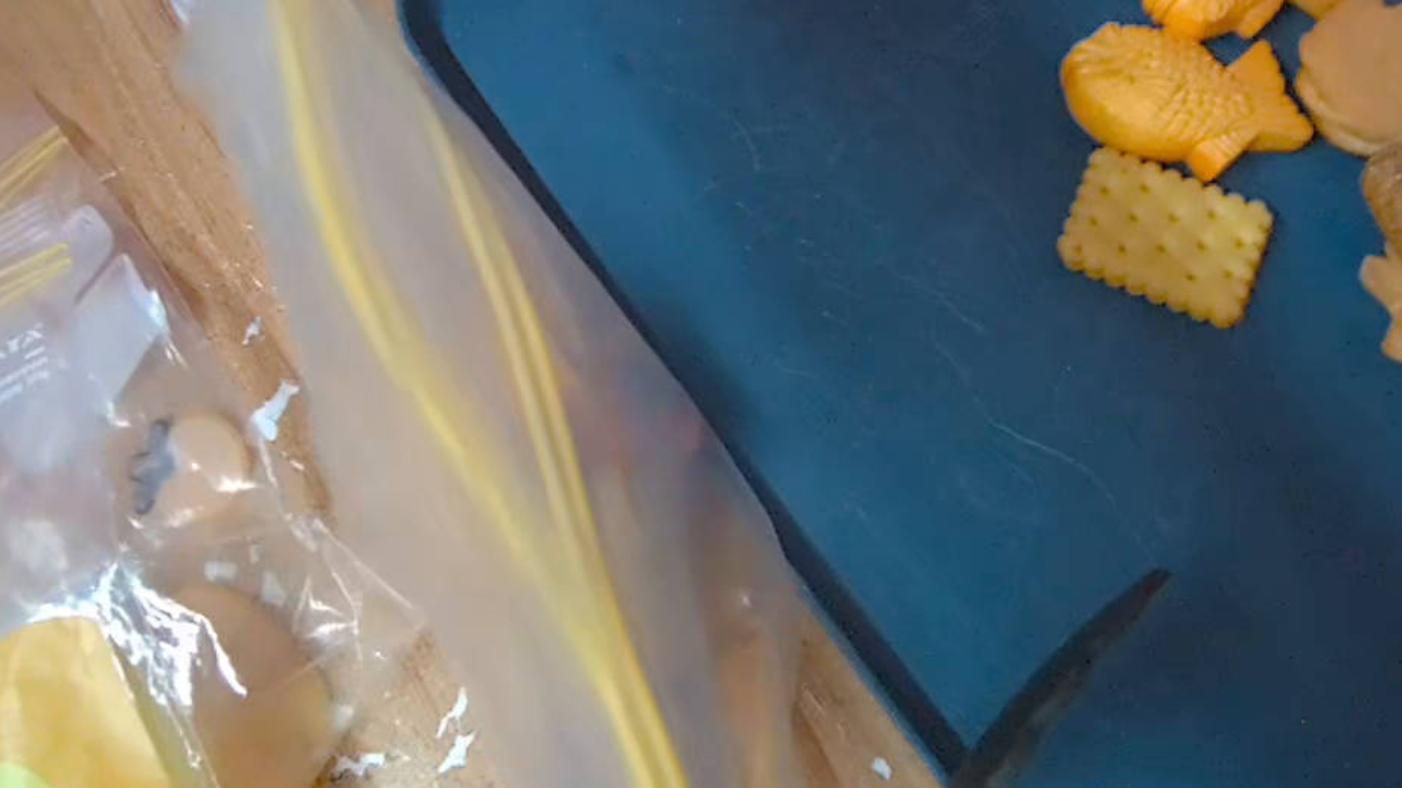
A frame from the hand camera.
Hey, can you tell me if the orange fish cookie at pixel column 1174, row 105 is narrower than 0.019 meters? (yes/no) No.
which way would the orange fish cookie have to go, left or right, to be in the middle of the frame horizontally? left
